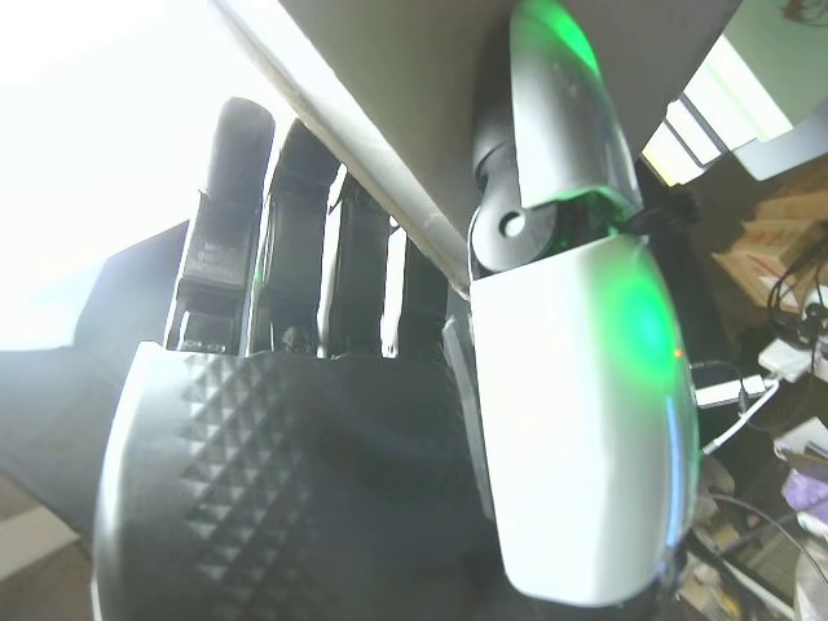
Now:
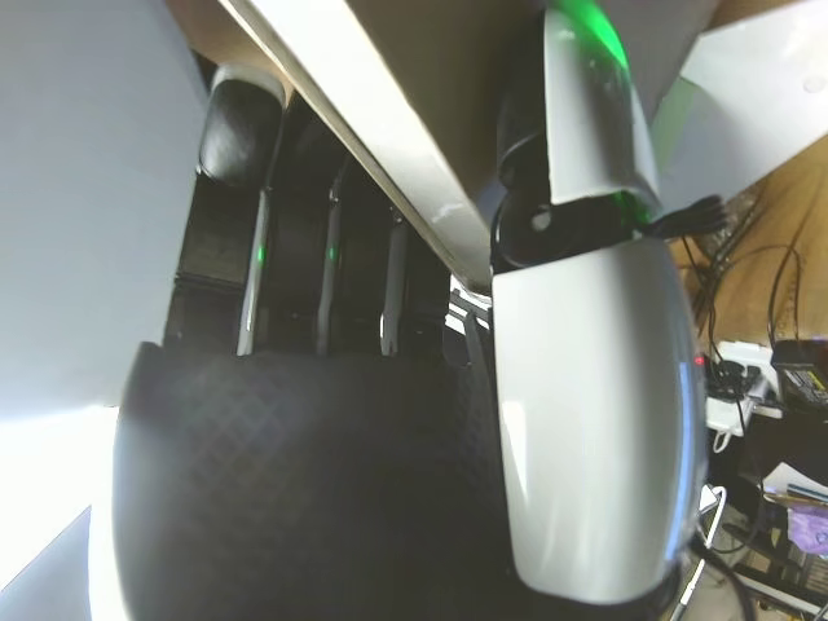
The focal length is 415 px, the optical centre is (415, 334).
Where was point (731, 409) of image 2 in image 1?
[795, 355]
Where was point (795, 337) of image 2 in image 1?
out of view
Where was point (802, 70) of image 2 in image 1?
out of view
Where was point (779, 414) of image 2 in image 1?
out of view
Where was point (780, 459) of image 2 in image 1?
[813, 414]
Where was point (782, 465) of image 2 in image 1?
[812, 419]
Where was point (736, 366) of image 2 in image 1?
[823, 311]
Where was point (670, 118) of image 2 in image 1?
out of view
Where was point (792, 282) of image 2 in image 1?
out of view
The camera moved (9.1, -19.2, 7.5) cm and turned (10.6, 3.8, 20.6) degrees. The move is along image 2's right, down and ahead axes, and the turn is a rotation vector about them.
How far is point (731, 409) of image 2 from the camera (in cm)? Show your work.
In image 1: (795, 355)
Lens distortion: too large to triangulate
Estimated depth: about 67.3 cm
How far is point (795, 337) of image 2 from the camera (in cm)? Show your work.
In image 1: out of view, so can't triangulate
Estimated depth: about 53.3 cm
